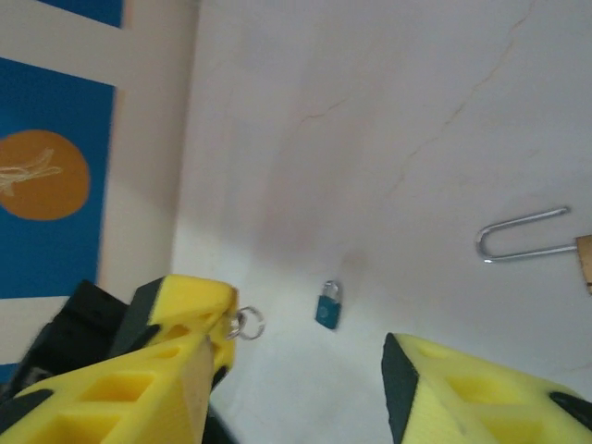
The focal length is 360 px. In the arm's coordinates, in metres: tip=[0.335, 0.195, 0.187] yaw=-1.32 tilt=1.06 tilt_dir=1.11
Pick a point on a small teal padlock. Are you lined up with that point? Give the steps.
Small teal padlock: at (329, 300)
Where the gripper would land if lowered straight down: (555, 312)
Offset right in the picture ≈ -0.180 m
Offset up in the picture ≈ -0.004 m
Picture right, in the arm's axes = (cos(yaw), sin(yaw)) = (cos(-1.32), sin(-1.32)) = (0.248, -0.969)
Picture up, in the arm's axes = (-sin(yaw), cos(yaw)) = (0.969, 0.248)
Move = offset right * picture right + offset up * picture up = -0.180 * (0.248, -0.969) + (-0.004) * (0.969, 0.248) = (-0.049, 0.173) m
Goal = tip + move = (0.335, 0.195) + (-0.049, 0.173) = (0.286, 0.368) m
Length of the move = sqrt((-0.049)^2 + 0.173^2) = 0.180 m
Lined up (within 0.02 m)? 0.180 >= 0.02, so no
